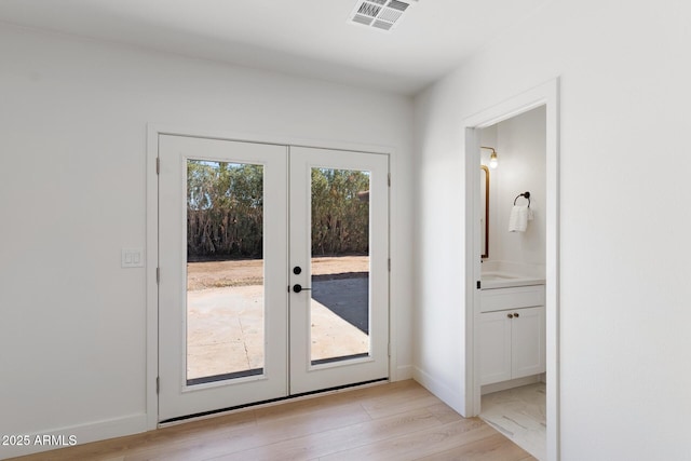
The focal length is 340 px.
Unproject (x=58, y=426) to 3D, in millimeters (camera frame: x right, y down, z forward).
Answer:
(-1801, 1234, 2158)

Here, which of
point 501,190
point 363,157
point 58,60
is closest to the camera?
point 58,60

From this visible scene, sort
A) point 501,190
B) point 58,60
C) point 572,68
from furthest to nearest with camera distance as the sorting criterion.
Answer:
point 501,190 → point 58,60 → point 572,68

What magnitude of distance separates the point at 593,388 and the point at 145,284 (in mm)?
2699

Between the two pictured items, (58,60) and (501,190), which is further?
(501,190)

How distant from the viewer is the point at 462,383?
256 centimetres

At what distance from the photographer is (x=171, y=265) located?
2.43m

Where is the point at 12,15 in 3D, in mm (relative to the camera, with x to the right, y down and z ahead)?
(-1937, -1250, 1998)

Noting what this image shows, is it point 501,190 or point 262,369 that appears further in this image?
point 501,190

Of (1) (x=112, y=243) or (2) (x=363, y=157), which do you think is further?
(2) (x=363, y=157)

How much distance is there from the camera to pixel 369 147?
9.87 feet

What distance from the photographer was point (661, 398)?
55.5 inches

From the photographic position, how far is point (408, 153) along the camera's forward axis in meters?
3.18

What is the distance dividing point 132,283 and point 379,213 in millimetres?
1962

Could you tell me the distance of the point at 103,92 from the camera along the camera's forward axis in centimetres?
227

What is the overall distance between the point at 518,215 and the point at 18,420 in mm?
4011

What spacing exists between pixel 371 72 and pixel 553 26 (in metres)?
1.26

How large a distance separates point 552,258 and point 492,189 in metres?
1.93

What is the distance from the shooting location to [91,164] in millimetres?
2242

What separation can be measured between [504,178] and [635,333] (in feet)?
7.57

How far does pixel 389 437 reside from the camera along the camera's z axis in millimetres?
2275

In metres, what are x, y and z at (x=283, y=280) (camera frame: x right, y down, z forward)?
(-0.50, 0.40, 2.74)

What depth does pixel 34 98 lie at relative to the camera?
6.98 ft
